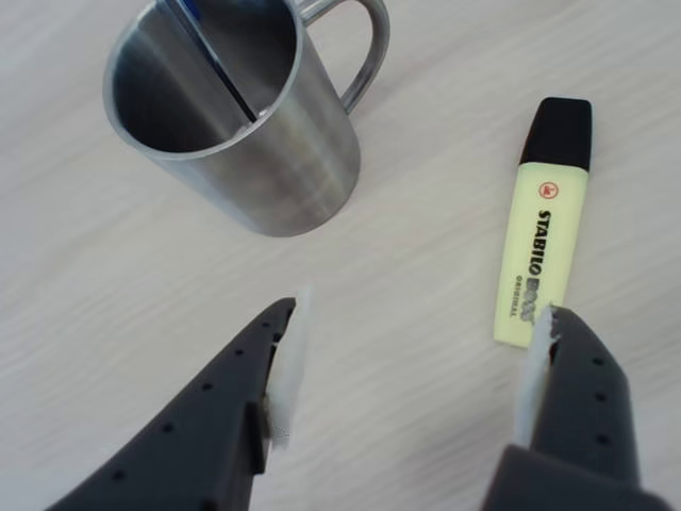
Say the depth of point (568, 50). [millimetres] 238 millimetres
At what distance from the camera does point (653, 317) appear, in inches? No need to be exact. 8 inches
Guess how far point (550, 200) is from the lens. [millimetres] 208 millimetres
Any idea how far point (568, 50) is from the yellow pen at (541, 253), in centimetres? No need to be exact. 14 centimetres
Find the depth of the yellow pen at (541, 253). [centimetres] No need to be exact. 21 centimetres
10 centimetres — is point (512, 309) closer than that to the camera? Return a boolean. false
